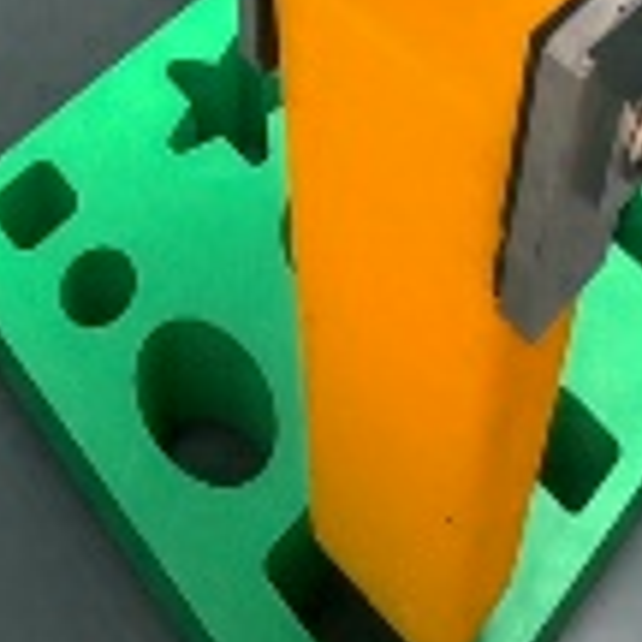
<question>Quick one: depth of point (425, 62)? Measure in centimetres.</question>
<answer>Approximately 12.9 cm.</answer>
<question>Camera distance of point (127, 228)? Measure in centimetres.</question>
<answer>Roughly 33.7 cm from the viewpoint.</answer>
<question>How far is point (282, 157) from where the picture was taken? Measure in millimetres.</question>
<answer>It's roughly 350 mm from the lens.</answer>
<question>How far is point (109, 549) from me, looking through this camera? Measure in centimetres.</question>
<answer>33.7 cm from the camera.</answer>
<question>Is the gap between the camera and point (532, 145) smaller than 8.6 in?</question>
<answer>Yes</answer>
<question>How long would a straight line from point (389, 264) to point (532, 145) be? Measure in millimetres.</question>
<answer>Approximately 48 mm.</answer>
